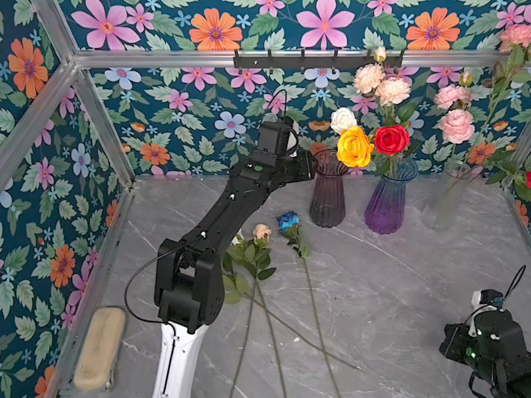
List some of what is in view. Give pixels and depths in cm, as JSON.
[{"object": "clear ribbed glass vase", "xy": [449, 200], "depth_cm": 102.7}, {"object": "cream rose flower bunch", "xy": [374, 79], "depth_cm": 88.0}, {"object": "large red rose stem", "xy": [392, 140], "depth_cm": 69.4}, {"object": "white rosebud flower stem", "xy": [342, 118], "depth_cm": 74.5}, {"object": "orange rose flower stem", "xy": [355, 148], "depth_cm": 70.0}, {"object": "purple glass vase", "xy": [385, 209], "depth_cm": 102.0}]
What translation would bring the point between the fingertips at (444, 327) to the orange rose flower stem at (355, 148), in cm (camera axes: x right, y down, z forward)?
-20.6, -35.3, -12.6
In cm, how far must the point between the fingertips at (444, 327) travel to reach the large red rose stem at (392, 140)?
41.4
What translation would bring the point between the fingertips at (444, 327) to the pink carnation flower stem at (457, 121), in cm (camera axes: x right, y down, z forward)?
4.6, -44.1, 4.8
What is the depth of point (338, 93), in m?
1.042
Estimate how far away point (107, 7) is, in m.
0.864
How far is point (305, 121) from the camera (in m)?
1.101
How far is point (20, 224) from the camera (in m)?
0.801
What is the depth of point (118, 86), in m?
1.015
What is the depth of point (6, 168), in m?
0.723
